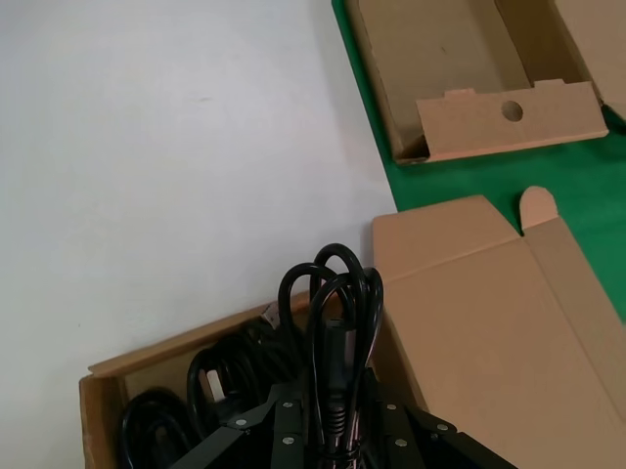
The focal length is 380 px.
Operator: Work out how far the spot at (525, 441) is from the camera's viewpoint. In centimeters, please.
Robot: 27.0cm
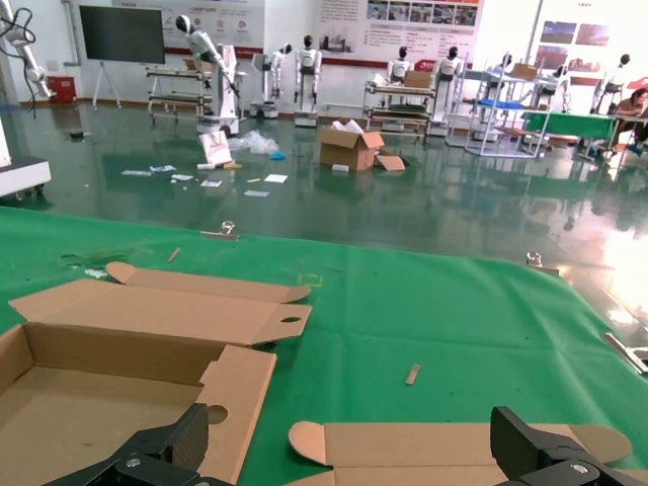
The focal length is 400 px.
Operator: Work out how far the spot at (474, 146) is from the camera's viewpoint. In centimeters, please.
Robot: 508.6cm
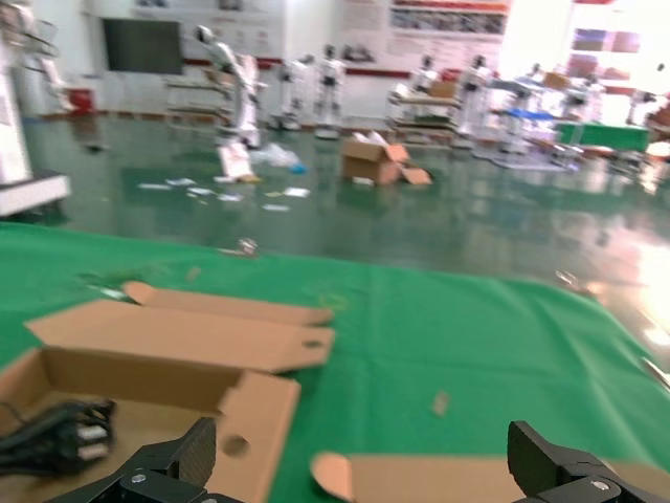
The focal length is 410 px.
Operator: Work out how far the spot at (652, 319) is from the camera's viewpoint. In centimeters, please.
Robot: 204.1cm
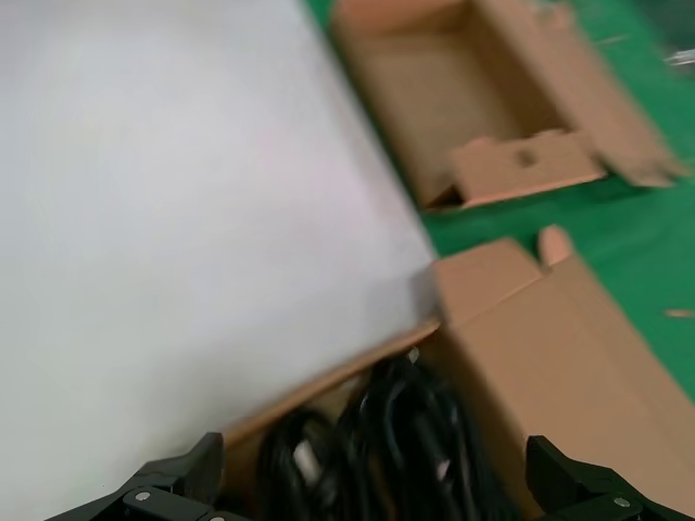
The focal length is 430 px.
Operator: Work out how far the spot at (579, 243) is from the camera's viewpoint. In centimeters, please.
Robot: 43.1cm
